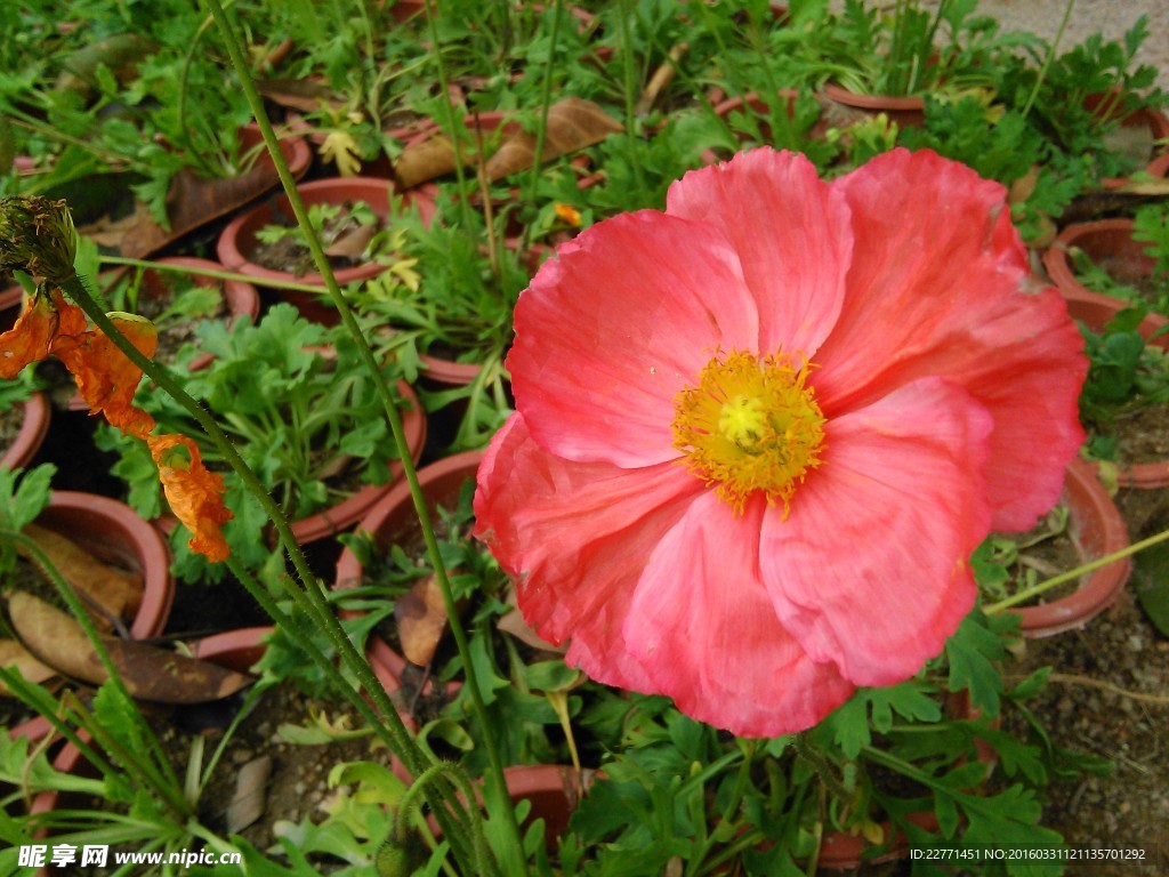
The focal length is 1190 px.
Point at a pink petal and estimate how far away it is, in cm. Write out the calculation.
Position in the image: (958, 322)
Endpoints: (870, 163), (1056, 497)
Span in the image = sqrt((1056 - 870)^2 + (497 - 163)^2) = 382 px
Actual span: about 5.9 cm
Distance = focal length * actual span / span in the image = 1190 * 5.9 / 382 = 18.4 cm
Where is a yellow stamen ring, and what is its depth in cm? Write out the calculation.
Position in the image: (750, 427)
Endpoints: (733, 351), (783, 516)
Span in the image = sqrt((783 - 733)^2 + (516 - 351)^2) = 172 px
Actual span: about 3.0 cm
Distance = focal length * actual span / span in the image = 1190 * 3.0 / 172 = 20.8 cm
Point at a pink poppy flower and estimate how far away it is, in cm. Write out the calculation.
Position in the image: (780, 431)
Endpoints: (541, 632), (1014, 230)
Span in the image = sqrt((1014 - 541)^2 + (632 - 230)^2) = 621 px
Actual span: about 10.4 cm
Distance = focal length * actual span / span in the image = 1190 * 10.4 / 621 = 19.9 cm
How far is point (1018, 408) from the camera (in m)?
0.182
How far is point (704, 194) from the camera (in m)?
0.205
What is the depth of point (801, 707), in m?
0.182
